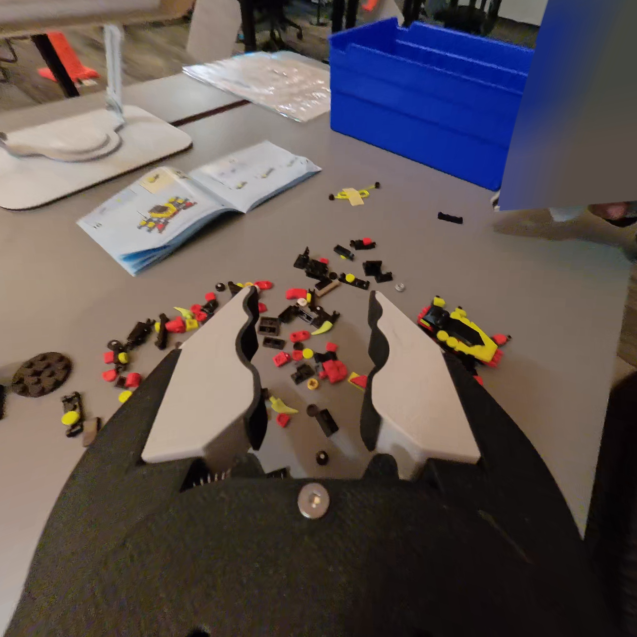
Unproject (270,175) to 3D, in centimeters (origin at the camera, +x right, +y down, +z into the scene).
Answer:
(-6.0, -17.8, 33.3)

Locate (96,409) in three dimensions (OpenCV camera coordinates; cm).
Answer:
(-14.6, 6.0, 17.6)

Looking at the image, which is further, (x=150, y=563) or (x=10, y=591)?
(x=10, y=591)

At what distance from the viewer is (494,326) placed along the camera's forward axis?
0.237 meters

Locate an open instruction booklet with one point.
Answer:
(193,203)

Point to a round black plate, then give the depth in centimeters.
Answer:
(41, 374), 18.2 centimeters

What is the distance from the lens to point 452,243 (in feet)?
0.970

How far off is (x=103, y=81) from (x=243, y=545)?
3.314m

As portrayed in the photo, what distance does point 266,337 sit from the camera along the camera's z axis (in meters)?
0.210

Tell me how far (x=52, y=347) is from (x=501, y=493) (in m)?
0.272

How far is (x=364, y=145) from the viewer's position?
405mm

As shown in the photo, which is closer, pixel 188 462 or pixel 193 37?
pixel 188 462

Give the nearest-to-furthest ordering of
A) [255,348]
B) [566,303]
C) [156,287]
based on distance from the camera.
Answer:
[255,348] → [156,287] → [566,303]

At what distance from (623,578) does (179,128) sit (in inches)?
23.76

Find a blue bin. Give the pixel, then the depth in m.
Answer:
(427, 93), 0.322 m

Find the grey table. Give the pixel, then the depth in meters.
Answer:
(86,303), 0.219 meters

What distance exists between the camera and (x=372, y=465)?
60mm

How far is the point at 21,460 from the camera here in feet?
0.514

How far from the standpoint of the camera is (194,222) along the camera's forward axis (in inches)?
10.00

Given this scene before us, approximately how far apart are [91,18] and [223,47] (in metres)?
2.537

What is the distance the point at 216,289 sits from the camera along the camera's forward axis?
0.234m
